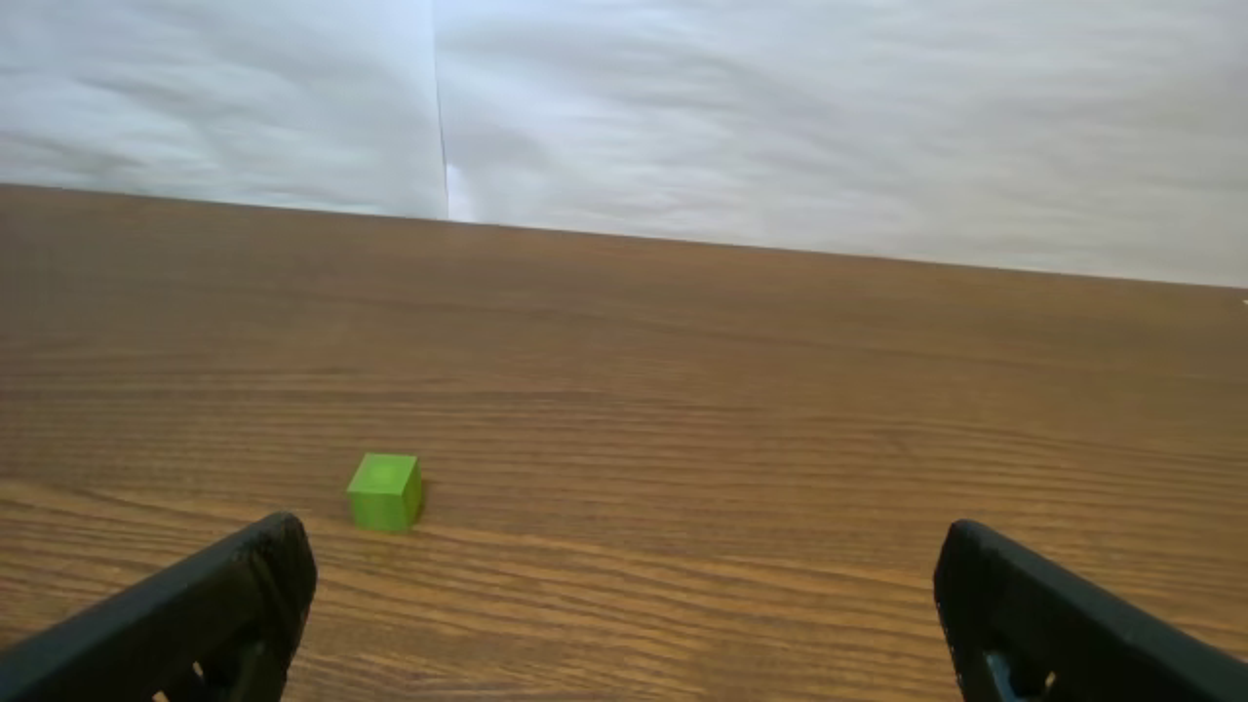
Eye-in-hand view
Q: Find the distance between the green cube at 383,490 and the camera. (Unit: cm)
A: It's roughly 30.5 cm from the lens.
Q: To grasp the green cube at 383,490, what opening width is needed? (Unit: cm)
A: Close to 3.5 cm.
